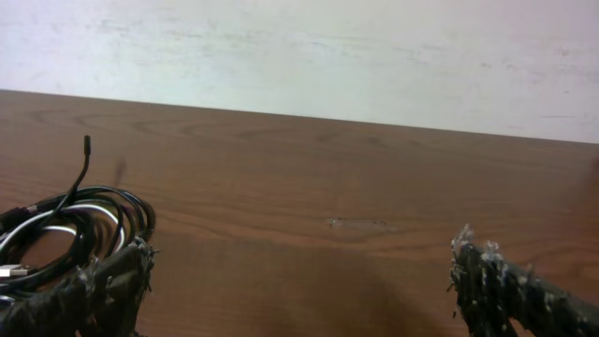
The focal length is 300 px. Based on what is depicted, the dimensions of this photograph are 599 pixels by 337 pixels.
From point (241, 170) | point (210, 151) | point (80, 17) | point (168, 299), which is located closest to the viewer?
point (168, 299)

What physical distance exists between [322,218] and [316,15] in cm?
35.9

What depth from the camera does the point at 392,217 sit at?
37.4 cm

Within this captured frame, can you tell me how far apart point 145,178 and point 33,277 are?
0.177 m

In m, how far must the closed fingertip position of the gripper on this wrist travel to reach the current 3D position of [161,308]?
0.215

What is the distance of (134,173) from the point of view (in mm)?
417

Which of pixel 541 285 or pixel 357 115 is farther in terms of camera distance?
pixel 357 115

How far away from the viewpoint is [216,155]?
18.56 inches

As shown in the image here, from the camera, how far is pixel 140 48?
1.890 feet

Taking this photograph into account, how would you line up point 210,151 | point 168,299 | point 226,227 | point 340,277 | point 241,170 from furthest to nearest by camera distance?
point 210,151
point 241,170
point 226,227
point 340,277
point 168,299

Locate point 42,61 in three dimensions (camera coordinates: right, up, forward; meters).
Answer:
(-0.514, 0.214, 0.608)

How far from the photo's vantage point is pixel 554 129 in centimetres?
59.0

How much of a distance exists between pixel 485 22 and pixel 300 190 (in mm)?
425

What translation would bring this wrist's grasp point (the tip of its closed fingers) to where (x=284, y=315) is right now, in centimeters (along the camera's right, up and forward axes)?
(-1.0, -9.2, 16.3)

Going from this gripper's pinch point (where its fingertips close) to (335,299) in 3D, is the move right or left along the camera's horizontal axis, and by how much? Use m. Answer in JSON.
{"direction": "right", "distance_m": 0.035}

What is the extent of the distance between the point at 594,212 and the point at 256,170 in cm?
46.5

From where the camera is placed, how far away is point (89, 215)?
1.064 feet

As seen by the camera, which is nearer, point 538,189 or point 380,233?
point 380,233

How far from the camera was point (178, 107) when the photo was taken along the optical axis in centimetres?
62.4

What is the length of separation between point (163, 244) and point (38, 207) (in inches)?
5.10

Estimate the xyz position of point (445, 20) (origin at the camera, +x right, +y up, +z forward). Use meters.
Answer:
(0.250, 0.248, 0.508)

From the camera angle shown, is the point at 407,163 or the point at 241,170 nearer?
the point at 241,170

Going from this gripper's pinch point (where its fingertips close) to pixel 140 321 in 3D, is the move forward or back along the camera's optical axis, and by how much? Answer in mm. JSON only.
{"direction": "forward", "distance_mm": 151}

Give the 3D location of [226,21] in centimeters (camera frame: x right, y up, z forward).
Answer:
(-12.6, 26.0, 53.9)

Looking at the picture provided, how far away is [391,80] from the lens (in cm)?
56.7

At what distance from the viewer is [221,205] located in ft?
1.224

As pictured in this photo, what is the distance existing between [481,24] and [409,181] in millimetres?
305
